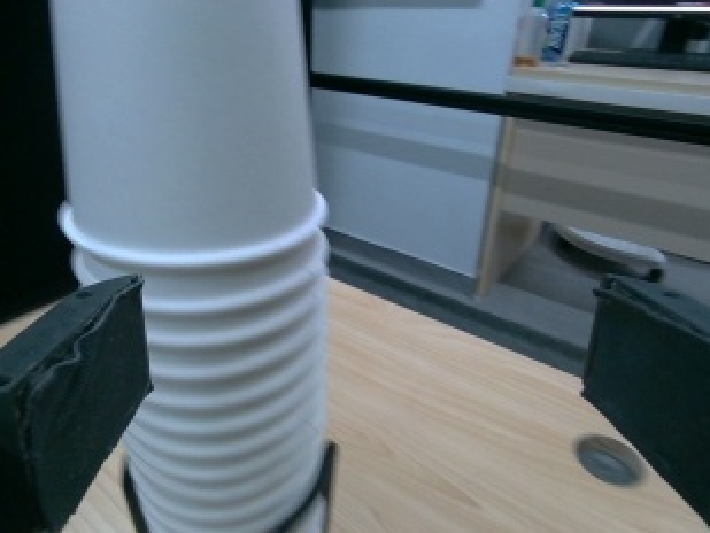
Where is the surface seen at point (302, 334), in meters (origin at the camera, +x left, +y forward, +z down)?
(0.020, 0.184, 0.025)

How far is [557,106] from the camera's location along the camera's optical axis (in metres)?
1.149

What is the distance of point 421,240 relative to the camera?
5.345 feet

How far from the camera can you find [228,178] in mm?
149

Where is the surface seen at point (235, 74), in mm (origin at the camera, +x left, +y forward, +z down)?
(35, 142, -56)

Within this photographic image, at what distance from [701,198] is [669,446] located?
52.11 inches

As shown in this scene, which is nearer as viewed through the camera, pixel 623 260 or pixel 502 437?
pixel 502 437

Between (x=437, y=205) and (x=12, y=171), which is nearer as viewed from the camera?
(x=12, y=171)

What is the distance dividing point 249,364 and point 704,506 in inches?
5.07

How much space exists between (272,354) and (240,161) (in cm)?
6.8

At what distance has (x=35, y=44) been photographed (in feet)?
2.356

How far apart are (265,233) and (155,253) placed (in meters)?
0.035

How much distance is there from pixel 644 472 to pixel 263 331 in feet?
1.184

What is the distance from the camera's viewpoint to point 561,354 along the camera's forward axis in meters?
1.409

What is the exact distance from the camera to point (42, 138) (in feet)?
2.528

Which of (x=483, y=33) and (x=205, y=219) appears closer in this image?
(x=205, y=219)

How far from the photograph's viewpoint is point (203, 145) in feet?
0.471

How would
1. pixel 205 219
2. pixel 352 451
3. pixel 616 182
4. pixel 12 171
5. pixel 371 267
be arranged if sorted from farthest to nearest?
pixel 371 267 → pixel 616 182 → pixel 12 171 → pixel 352 451 → pixel 205 219

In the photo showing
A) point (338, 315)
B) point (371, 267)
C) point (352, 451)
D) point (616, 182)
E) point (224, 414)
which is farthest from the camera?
point (371, 267)

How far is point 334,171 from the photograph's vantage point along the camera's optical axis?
1717 mm

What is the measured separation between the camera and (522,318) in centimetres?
155.1

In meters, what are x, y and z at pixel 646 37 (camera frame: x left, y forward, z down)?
(-0.970, 1.720, -0.763)
